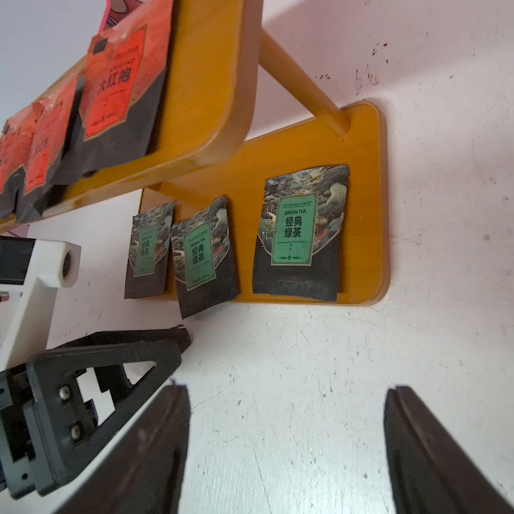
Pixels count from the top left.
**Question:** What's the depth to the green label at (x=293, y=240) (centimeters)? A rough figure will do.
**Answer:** It's roughly 24 centimeters from the lens.

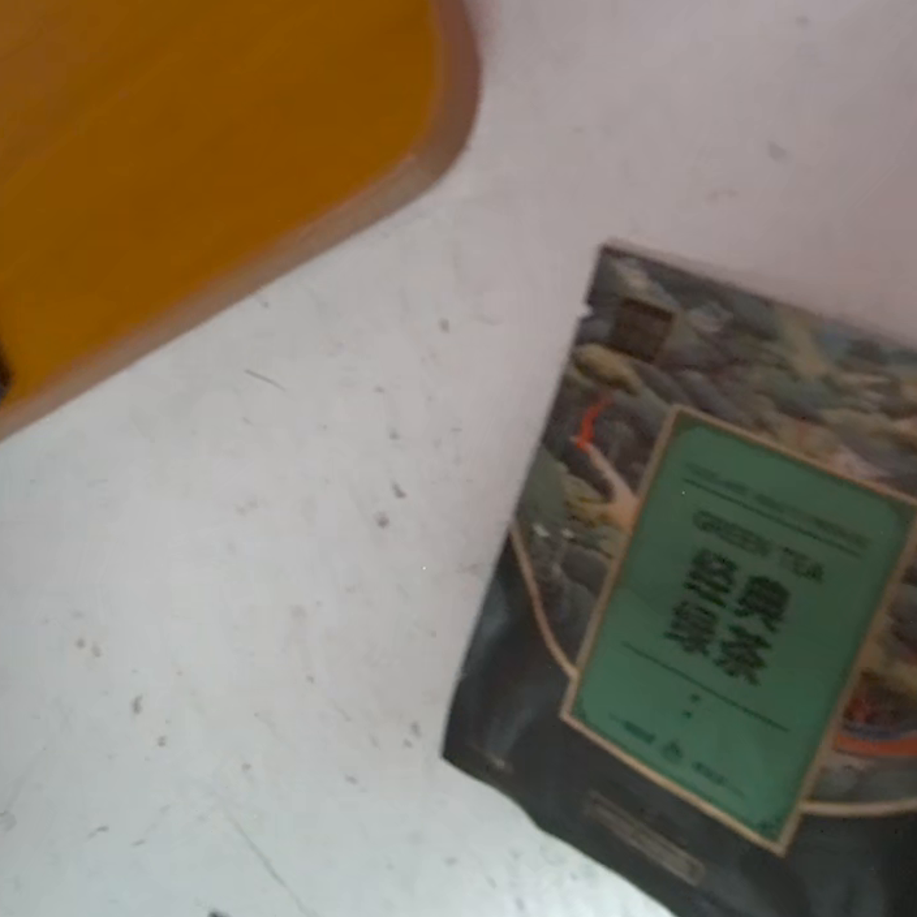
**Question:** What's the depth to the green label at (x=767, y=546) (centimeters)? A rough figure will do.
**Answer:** It's roughly 13 centimeters from the lens.

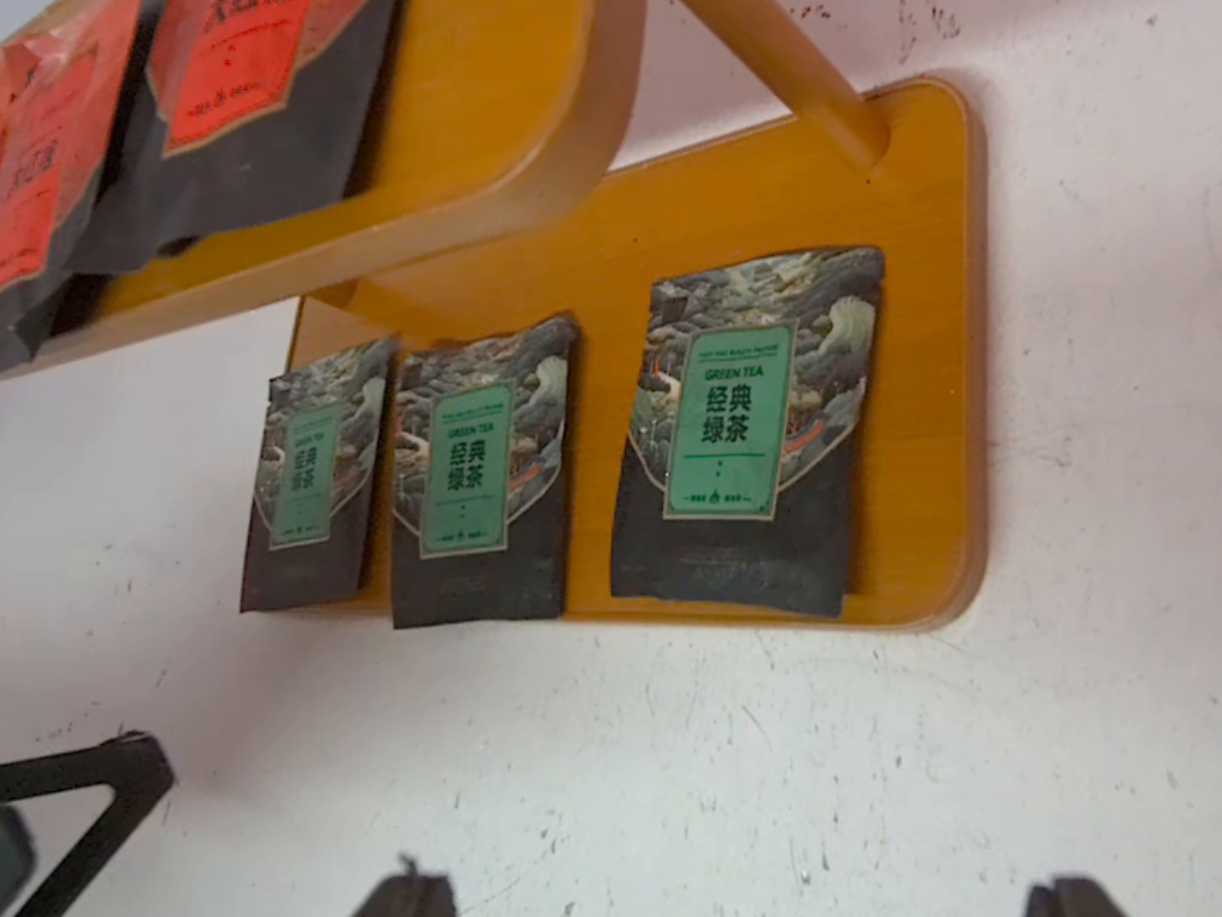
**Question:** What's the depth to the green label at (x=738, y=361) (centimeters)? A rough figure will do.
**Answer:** It's roughly 26 centimeters from the lens.

